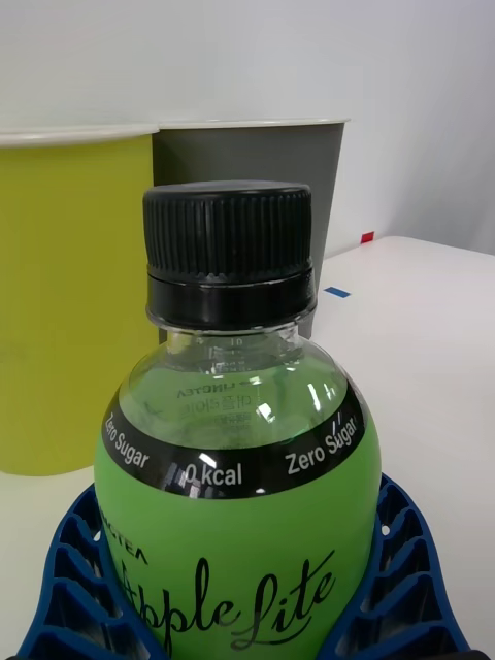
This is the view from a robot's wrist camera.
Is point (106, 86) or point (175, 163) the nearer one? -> point (175, 163)
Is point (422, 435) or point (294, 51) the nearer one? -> point (422, 435)
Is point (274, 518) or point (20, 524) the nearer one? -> point (274, 518)
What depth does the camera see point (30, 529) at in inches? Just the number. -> 10.4
